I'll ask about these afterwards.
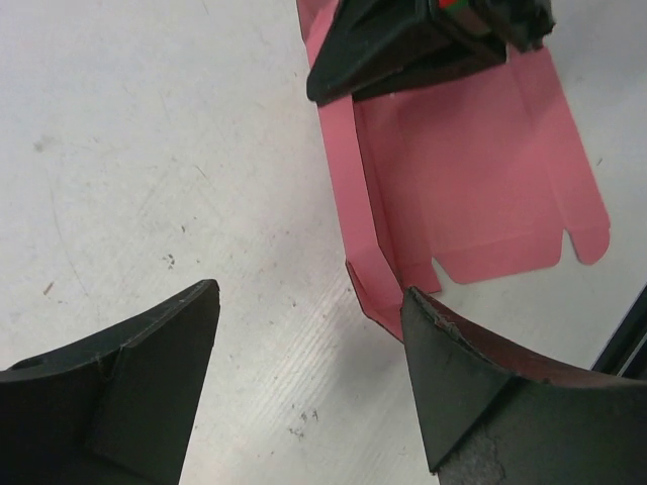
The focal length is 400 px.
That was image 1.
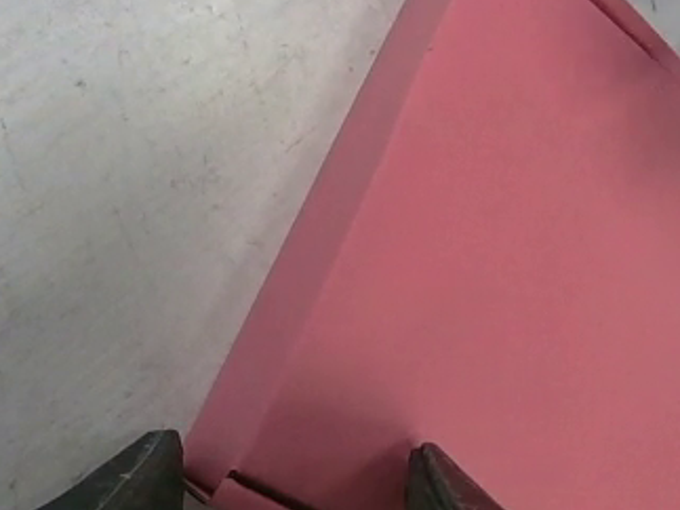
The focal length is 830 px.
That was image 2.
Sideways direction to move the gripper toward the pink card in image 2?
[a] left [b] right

[b]

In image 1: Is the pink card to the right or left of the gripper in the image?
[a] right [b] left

[a]

